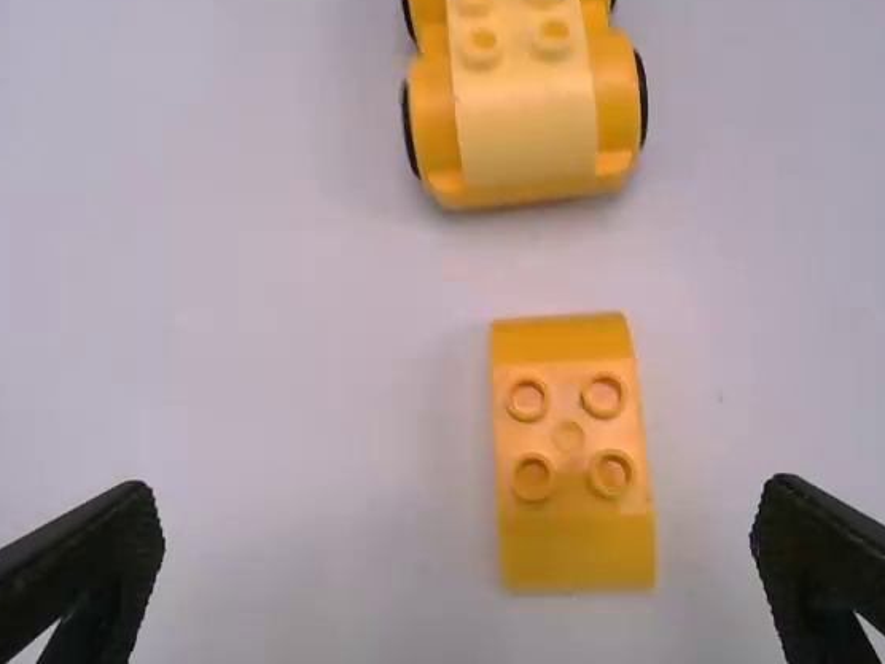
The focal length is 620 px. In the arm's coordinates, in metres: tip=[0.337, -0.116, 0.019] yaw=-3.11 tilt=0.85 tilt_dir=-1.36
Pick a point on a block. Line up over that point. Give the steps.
Block: pixel (573, 529)
Going straight down, the gripper lands at: (493, 518)
Offset right in the image ≈ 0.016 m
Offset up in the image ≈ -0.003 m
Image right, in the arm's axes = (cos(yaw), sin(yaw)) = (cos(-3.11), sin(-3.11)) = (-1.000, -0.032)
Image up, in the arm's axes = (-sin(yaw), cos(yaw)) = (0.032, -1.000)
Move = offset right * image right + offset up * image up = 0.016 * (-1.000, -0.032) + (-0.003) * (0.032, -1.000) = (-0.016, 0.002) m
Target = tip + move = (0.337, -0.116) + (-0.016, 0.002) = (0.321, -0.114) m
Length of the move = sqrt((-0.016)^2 + 0.002^2) = 0.016 m
Already lined up (within 0.02 m)? 0.016 < 0.02, so yes
